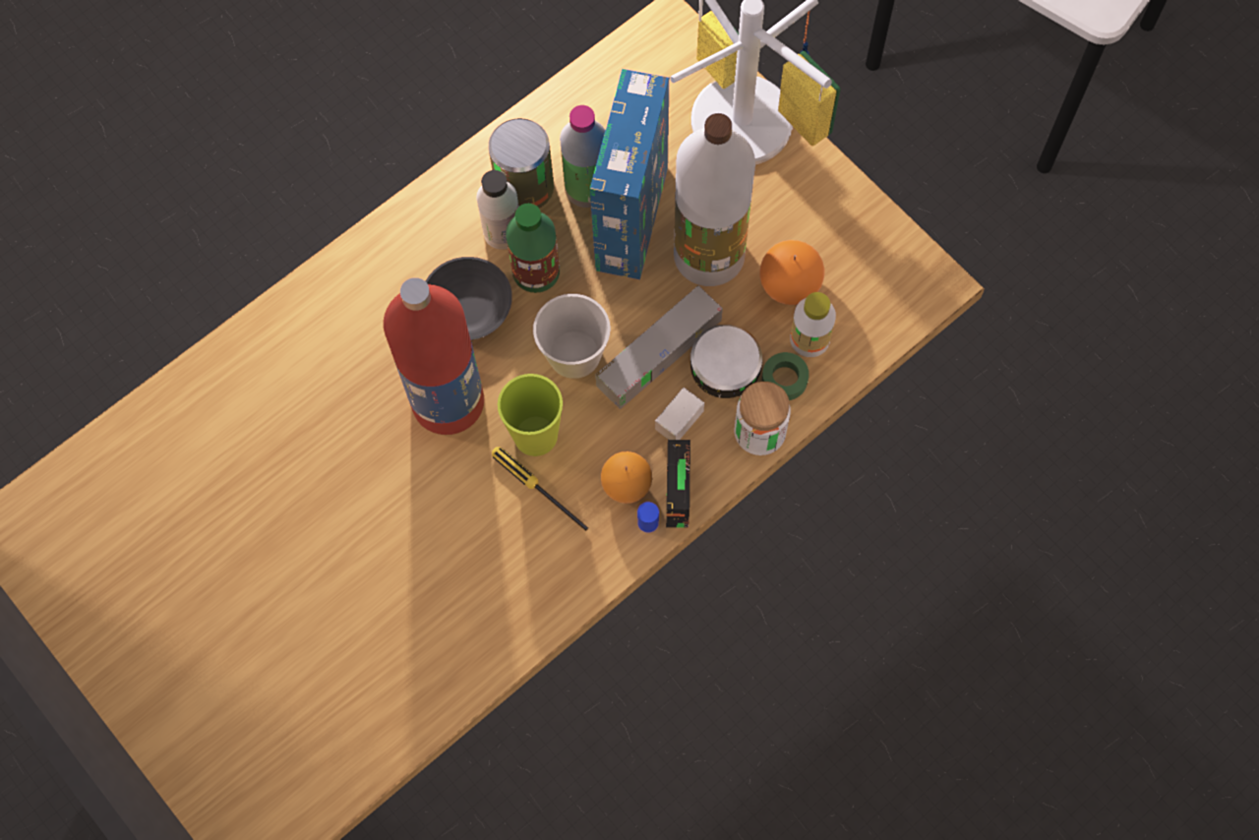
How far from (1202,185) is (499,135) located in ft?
5.451

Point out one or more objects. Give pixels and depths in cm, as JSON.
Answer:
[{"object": "bottle", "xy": [496, 208], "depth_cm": 205.3}]

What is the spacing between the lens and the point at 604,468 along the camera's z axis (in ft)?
6.558

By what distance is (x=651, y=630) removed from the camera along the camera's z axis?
2920 mm

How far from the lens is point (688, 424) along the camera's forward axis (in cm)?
203.9

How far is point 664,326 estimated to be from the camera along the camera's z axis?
6.775ft

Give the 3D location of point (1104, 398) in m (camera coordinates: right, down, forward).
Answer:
(0.838, -0.037, 3.058)

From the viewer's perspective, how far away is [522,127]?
2.081m

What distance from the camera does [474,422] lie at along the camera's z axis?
2063 millimetres

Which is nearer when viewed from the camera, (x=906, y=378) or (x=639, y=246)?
(x=639, y=246)

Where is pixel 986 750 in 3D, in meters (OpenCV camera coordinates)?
(0.585, 0.543, 2.841)

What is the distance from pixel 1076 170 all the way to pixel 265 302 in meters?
1.713

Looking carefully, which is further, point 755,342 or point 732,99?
point 732,99

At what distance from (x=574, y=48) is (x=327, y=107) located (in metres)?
0.486

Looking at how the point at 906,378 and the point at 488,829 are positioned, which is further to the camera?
the point at 906,378

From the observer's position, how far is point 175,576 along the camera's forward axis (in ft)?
6.569

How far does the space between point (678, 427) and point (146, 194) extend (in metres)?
1.593

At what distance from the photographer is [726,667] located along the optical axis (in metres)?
2.896
